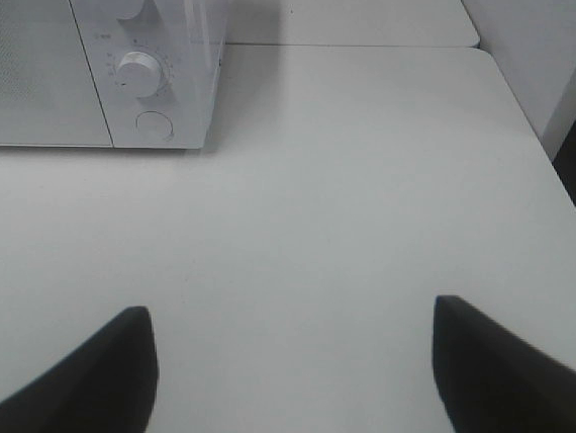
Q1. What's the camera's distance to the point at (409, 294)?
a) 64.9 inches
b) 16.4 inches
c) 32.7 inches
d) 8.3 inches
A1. b

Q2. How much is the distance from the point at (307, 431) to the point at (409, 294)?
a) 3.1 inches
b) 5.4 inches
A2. b

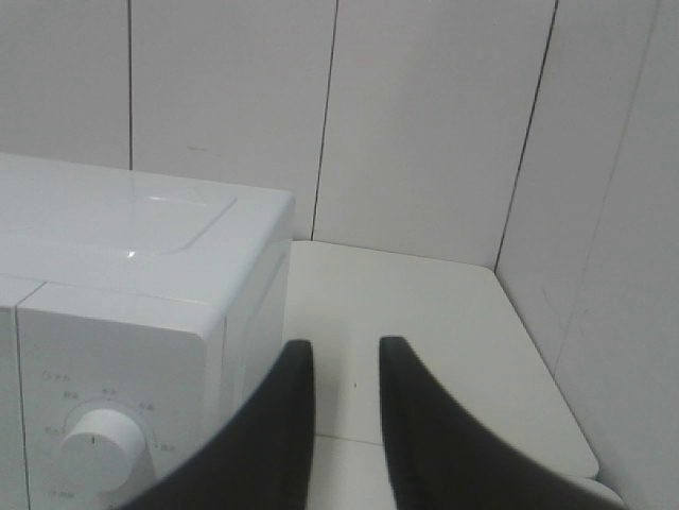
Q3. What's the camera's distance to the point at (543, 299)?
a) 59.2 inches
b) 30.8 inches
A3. b

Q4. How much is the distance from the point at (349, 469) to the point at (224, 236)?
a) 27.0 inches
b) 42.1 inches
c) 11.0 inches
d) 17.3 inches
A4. c

